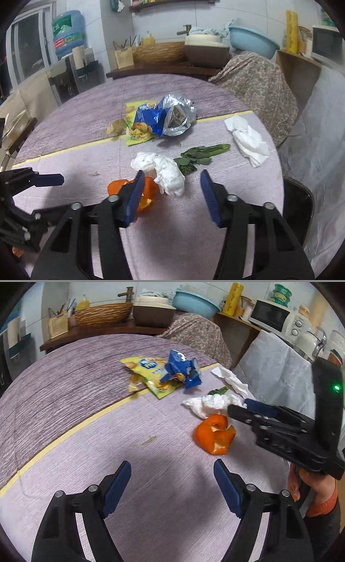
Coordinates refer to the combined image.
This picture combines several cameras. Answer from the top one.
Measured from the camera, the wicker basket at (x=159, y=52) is 65cm away.
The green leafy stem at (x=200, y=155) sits 19cm from the camera.
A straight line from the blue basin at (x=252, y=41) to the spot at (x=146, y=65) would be 67cm long.
